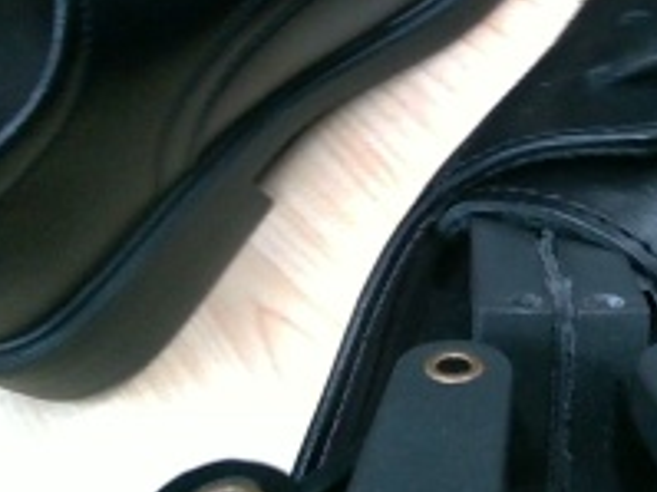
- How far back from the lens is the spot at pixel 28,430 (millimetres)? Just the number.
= 241
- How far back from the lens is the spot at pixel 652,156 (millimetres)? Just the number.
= 87
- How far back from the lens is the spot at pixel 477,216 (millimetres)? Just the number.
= 95
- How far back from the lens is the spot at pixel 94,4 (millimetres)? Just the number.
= 155
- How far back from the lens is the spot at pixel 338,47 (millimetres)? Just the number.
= 205
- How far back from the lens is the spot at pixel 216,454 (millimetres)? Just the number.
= 210
